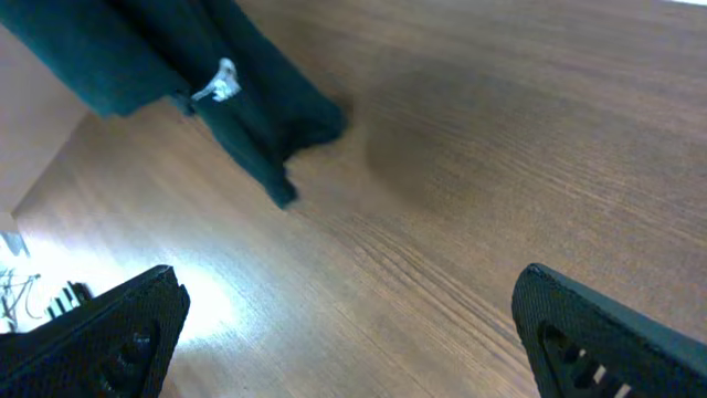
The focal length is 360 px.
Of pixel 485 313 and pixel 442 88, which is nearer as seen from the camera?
pixel 485 313

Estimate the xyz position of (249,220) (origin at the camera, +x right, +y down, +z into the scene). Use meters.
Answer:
(-0.146, 0.033, 0.519)

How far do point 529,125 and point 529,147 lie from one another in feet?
0.092

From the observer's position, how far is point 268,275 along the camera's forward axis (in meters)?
0.471

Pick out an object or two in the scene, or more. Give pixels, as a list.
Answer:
- T-shirt [210,82]

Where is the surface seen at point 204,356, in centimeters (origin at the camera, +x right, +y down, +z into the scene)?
(-19.0, 20.7, 46.5)

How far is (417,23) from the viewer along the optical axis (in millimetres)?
527

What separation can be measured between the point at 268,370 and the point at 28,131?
78.6cm

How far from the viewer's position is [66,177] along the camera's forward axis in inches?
30.52

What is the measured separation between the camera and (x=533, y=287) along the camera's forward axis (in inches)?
3.52

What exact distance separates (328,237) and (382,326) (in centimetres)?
12.9

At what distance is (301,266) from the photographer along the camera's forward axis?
0.456 meters

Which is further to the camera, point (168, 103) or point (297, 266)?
point (168, 103)

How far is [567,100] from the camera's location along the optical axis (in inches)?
15.58

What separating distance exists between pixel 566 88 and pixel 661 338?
416 millimetres

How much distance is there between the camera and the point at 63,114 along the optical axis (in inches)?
31.80

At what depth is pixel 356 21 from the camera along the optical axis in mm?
582

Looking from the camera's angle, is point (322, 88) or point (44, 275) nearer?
point (322, 88)
